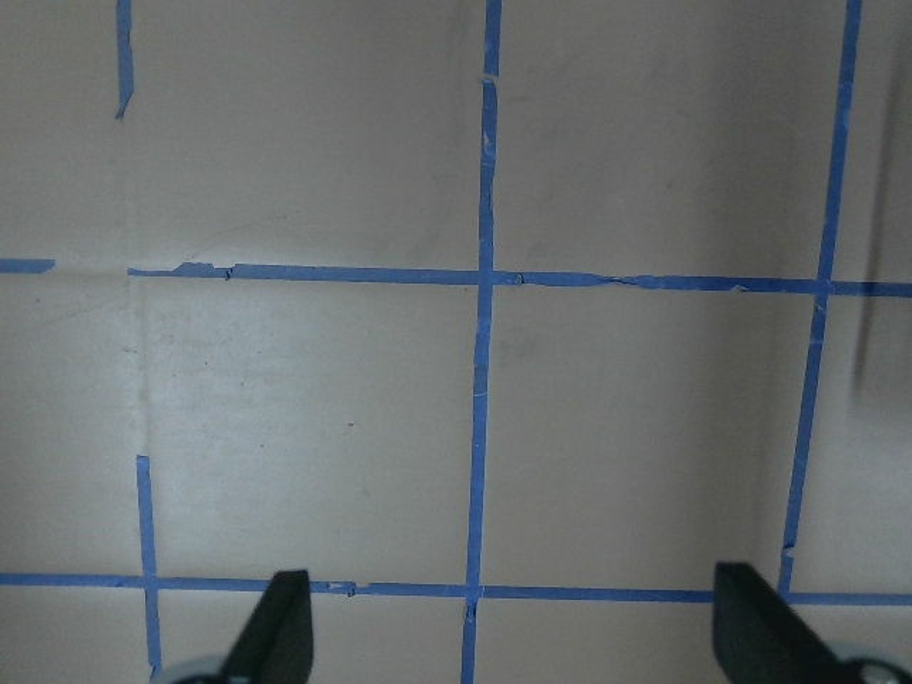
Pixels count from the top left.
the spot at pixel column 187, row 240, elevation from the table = 0 millimetres.
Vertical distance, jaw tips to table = 314 millimetres.
